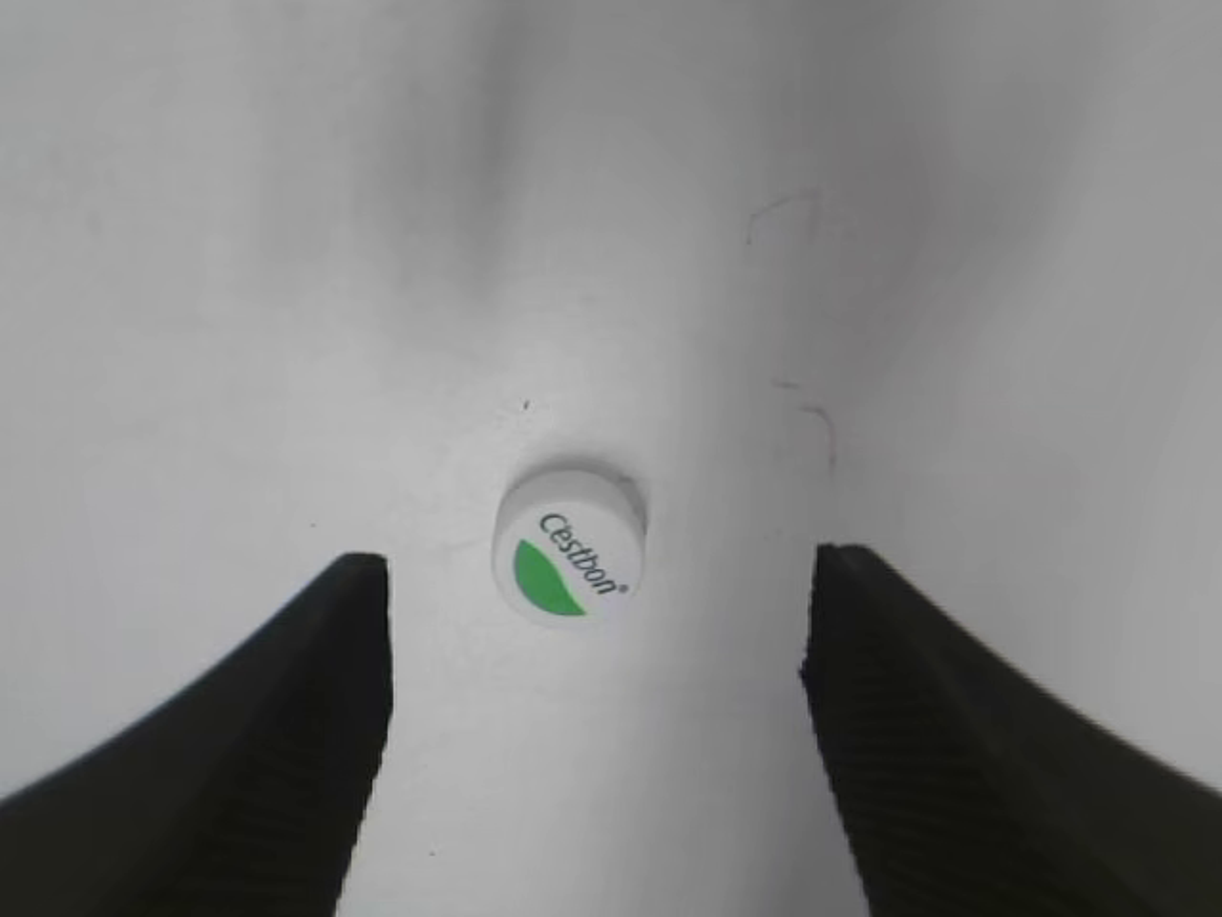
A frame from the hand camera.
Question: Compute the depth of the white cap in camera coordinates. (in cm) Roughly is fine.
Answer: 18 cm

Question: width of the white cap? (in cm) Roughly is fine.
Answer: 3 cm

